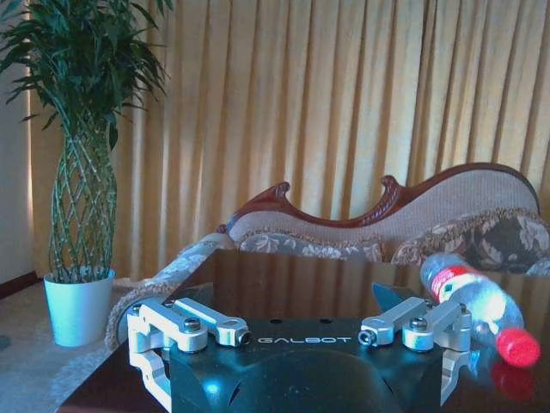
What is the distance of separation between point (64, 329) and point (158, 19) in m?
1.972

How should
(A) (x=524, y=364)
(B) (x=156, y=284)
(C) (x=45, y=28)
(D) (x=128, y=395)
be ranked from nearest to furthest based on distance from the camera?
(D) (x=128, y=395) < (A) (x=524, y=364) < (B) (x=156, y=284) < (C) (x=45, y=28)

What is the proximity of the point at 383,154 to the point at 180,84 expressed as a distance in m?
1.464

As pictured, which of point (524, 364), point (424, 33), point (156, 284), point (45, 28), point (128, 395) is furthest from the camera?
point (424, 33)

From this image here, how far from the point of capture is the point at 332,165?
91.44 inches

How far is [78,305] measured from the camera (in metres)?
1.683

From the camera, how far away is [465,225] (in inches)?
61.32

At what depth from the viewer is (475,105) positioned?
227.4cm

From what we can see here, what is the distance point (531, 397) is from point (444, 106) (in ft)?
7.728

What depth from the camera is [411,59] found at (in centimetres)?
220.1

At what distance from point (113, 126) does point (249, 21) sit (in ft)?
3.722

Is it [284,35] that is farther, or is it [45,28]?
[284,35]

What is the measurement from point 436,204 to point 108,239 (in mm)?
1747

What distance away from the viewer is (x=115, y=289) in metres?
2.335

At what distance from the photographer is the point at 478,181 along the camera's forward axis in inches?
68.85

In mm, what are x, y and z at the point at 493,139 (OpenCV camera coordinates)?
(1482, -481, 2293)

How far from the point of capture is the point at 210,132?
233.4 cm

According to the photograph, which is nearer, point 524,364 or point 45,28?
point 524,364

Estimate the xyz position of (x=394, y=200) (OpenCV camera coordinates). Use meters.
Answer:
(0.641, -0.056, 1.831)

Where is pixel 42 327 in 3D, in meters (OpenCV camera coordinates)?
(-1.309, 0.655, 1.881)

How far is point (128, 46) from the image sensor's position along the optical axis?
1.645m

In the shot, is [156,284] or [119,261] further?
[119,261]

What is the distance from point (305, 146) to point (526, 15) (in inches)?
65.11
